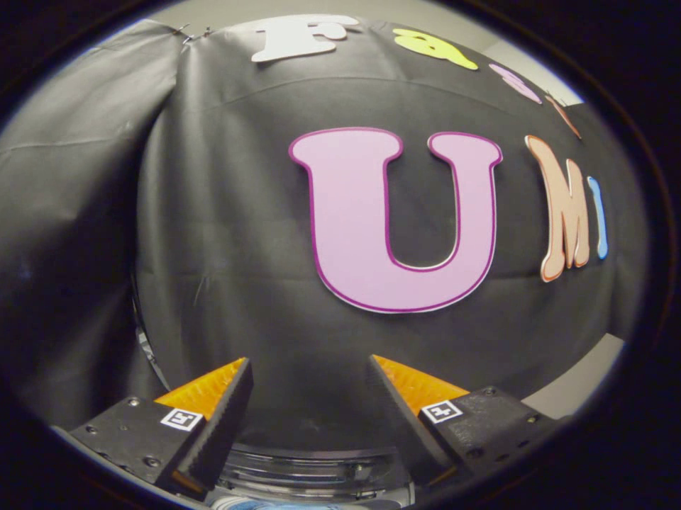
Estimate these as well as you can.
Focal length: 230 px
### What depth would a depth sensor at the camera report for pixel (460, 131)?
27.3cm

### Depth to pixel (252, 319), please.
29.1cm

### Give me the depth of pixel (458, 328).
30.2cm

